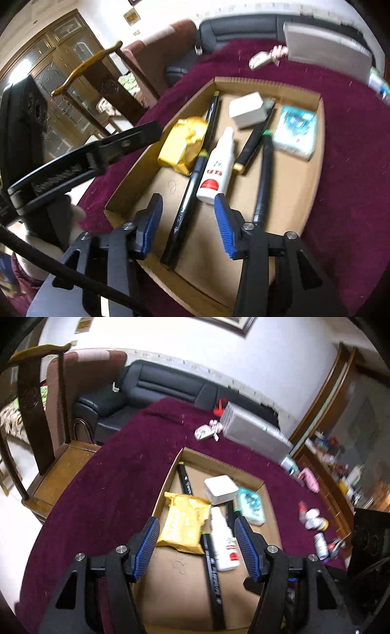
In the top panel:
Query: In this picture, how far from the camera is the yellow snack packet at 182,145?
Result: 0.181 meters
Query: Which is the more faraway one, the small pinkish pack at 263,59 or the shallow cardboard box at 292,195?
Result: the small pinkish pack
Query: When you look at this picture and think about how far things are from the camera, which would you say is nearer, the spot at 245,66 or the white case at 248,109?
Result: the white case at 248,109
Query: What distance is there between the white spray bottle at 218,166 and the teal packet at 296,133?
Result: 0.108 meters
Query: Along the viewing direction, how far away is the white spray bottle at 218,166?
Result: 0.151 meters
Query: Please report the distance between the lens and the teal packet at 296,133.
Result: 0.145 meters
Query: What's the camera depth reading for the spot at 168,63?
Result: 1.172 meters
Query: nearer the camera? the spot at 277,241 or the spot at 178,63
Result: the spot at 277,241
